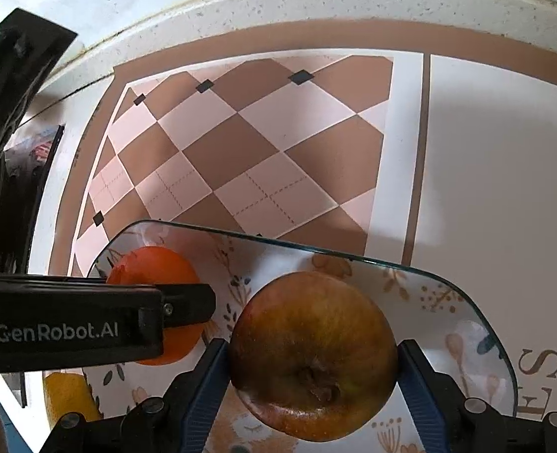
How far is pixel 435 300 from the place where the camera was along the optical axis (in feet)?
0.374

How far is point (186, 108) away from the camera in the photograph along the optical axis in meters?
0.229

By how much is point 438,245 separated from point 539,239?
0.061 m

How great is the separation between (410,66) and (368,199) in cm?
10.0

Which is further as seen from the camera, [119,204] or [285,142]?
[119,204]

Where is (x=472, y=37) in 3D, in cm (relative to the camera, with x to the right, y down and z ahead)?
(13.1, -14.2, 15.5)

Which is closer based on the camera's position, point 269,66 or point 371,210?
point 371,210

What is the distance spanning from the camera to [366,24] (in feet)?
0.611

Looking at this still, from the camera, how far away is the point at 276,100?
0.198 metres

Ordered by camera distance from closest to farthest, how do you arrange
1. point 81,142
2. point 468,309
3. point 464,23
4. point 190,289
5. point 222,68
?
point 468,309
point 190,289
point 464,23
point 222,68
point 81,142

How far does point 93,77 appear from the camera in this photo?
316 millimetres

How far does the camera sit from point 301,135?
0.184m

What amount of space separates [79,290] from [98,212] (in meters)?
0.214

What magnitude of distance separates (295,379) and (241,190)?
128mm

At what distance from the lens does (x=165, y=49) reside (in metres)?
0.264

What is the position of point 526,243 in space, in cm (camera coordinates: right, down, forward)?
(12.9, 0.5, 12.2)

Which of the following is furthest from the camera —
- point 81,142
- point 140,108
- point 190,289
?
point 81,142

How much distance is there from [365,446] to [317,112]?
195 mm

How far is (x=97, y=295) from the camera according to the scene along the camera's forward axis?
0.232 ft

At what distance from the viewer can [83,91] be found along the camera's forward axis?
0.335m

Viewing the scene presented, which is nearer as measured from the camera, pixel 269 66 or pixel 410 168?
pixel 410 168

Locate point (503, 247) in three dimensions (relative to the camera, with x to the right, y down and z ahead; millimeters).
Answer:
(115, 7, 127)

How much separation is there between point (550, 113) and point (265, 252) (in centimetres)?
19.8
